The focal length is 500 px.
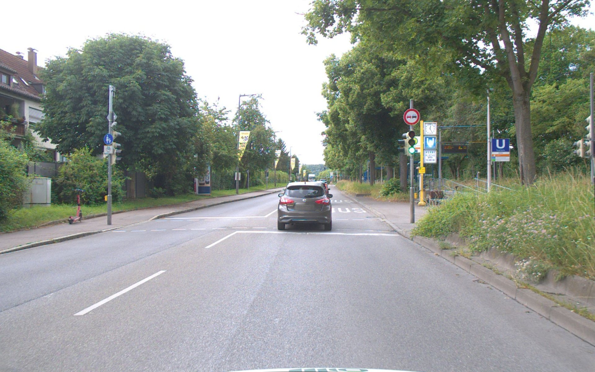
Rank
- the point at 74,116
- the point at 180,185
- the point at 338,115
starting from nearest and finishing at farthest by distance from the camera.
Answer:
the point at 74,116
the point at 180,185
the point at 338,115

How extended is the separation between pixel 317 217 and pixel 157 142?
16.6 metres

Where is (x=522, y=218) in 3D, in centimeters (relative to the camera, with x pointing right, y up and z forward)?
(369, -57, 837)

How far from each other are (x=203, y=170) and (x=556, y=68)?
3519cm

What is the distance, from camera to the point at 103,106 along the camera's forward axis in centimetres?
2819

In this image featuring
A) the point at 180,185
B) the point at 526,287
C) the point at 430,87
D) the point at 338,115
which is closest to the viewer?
the point at 526,287

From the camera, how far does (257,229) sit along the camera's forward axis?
1636 centimetres

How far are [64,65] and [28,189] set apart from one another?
14.3 meters

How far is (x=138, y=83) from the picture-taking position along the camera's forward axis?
2934cm

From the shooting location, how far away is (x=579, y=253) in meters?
6.47

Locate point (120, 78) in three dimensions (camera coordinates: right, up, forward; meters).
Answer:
(-10.43, 5.68, 28.66)

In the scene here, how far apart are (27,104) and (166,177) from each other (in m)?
11.0

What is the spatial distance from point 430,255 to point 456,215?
4.28 ft

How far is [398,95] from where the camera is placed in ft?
104

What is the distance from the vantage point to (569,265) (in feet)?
21.6

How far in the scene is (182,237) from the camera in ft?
47.4

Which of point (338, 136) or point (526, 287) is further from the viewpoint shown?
point (338, 136)

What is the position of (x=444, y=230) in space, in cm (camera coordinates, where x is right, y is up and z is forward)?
(350, -111, 1234)

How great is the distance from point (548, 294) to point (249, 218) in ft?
52.7

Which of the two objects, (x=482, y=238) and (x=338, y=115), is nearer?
(x=482, y=238)

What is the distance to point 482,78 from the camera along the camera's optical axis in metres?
12.5

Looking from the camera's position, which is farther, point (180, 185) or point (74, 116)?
point (180, 185)

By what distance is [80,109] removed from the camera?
100 feet
